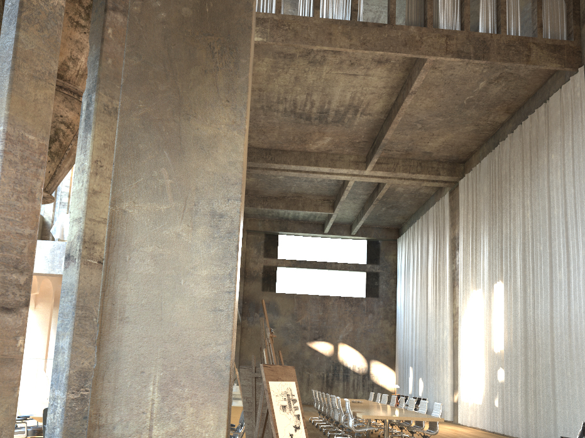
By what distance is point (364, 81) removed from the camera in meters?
15.5

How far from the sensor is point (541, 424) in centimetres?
1280

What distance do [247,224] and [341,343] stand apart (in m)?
7.82

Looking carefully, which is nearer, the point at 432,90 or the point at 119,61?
the point at 119,61

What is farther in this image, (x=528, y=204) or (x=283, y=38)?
(x=528, y=204)

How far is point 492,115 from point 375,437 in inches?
396

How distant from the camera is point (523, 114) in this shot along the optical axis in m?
16.2

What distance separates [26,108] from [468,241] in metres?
16.8

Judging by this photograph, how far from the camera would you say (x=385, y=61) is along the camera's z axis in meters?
14.5

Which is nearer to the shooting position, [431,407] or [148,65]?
[148,65]

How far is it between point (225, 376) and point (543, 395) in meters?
11.2

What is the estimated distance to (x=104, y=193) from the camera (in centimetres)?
595

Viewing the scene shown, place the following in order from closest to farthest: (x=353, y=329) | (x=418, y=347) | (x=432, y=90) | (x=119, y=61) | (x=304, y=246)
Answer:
1. (x=119, y=61)
2. (x=432, y=90)
3. (x=418, y=347)
4. (x=353, y=329)
5. (x=304, y=246)

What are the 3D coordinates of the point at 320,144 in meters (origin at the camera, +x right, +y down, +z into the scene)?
(0.98, -2.53, 19.55)

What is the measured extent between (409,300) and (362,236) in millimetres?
4919

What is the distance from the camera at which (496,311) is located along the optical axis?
16083 mm

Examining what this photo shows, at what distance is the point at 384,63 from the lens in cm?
1461

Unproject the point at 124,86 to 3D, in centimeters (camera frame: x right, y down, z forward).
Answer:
(-145, -113, 496)

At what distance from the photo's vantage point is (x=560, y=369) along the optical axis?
12285 mm

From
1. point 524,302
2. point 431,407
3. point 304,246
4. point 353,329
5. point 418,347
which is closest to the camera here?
point 524,302

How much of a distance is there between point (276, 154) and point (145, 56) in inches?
594

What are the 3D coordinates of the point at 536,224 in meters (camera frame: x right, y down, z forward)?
(6.29, 0.15, 14.29)

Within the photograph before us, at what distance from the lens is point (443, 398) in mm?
19682
